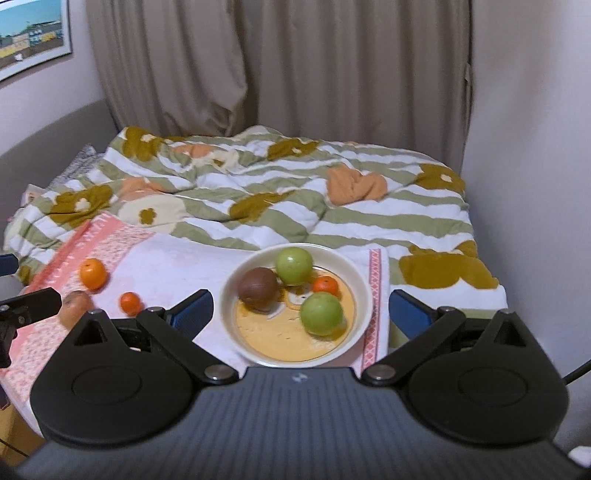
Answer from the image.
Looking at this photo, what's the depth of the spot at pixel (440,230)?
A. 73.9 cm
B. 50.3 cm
A
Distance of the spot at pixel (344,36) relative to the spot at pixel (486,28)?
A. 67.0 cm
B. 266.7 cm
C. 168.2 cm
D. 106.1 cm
A
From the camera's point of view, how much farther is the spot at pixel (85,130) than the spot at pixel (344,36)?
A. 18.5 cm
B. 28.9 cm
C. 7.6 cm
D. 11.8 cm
A
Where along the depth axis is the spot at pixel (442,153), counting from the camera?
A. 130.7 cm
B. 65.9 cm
A
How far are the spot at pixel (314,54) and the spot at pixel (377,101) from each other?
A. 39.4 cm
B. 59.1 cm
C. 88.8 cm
A
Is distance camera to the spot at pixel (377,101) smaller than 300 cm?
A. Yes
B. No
A
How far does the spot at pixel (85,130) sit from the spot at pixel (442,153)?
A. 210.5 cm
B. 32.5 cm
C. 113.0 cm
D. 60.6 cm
A
